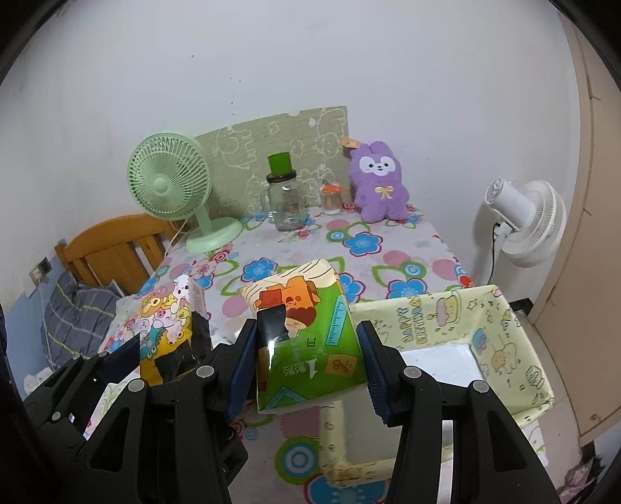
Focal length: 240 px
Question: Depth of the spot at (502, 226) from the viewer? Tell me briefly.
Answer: 526 mm from the camera.

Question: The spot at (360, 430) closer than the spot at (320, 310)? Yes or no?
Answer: No.

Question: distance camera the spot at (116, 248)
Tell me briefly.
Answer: The camera is 743 mm from the spot at (116, 248).

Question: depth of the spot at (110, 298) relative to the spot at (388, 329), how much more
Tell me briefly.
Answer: 528 mm farther.

